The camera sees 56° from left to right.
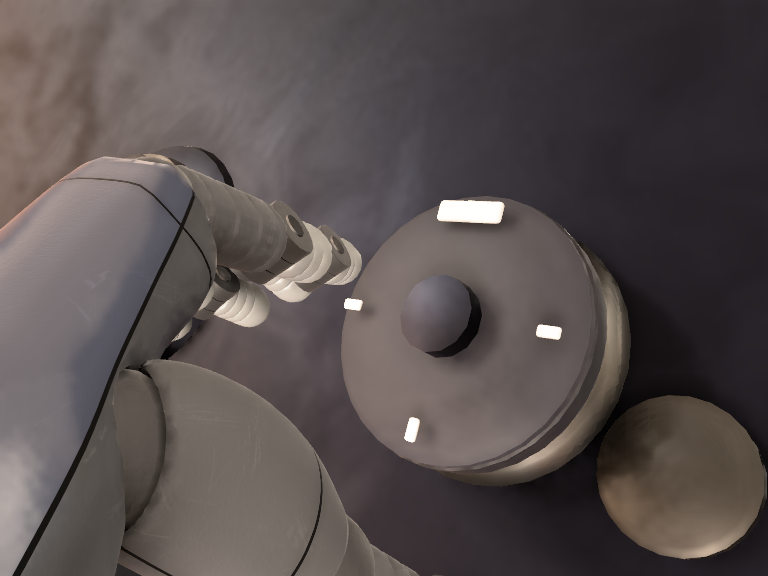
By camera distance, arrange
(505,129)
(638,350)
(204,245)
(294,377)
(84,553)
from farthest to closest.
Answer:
(294,377), (505,129), (638,350), (204,245), (84,553)

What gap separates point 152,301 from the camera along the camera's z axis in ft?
0.355

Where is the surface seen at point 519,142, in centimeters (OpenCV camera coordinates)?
(5.8, -6.3, 31.0)

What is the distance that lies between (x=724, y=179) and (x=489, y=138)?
3.99 inches

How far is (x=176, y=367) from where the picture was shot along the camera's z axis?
0.102 meters

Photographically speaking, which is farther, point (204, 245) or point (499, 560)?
point (499, 560)

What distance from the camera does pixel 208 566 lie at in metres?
0.100

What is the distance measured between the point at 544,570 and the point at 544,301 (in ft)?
0.305

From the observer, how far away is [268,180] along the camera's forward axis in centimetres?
39.3

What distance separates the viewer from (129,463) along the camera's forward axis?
0.091 metres

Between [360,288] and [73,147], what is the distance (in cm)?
34.2

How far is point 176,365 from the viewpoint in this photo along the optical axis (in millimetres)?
103

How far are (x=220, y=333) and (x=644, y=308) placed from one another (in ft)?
0.702

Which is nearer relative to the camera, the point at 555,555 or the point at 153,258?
the point at 153,258

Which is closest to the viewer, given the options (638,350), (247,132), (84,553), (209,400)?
(84,553)

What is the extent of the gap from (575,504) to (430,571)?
0.202 ft

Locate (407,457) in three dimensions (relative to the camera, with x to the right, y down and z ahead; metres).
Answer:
(0.008, 0.059, 0.251)

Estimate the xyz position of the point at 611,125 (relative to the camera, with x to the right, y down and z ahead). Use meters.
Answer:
(0.091, -0.065, 0.288)

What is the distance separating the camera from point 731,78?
26.7 centimetres

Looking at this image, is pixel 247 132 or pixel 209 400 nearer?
pixel 209 400

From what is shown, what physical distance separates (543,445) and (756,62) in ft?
0.526

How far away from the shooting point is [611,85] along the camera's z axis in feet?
0.964

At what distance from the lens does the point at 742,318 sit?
0.781 ft
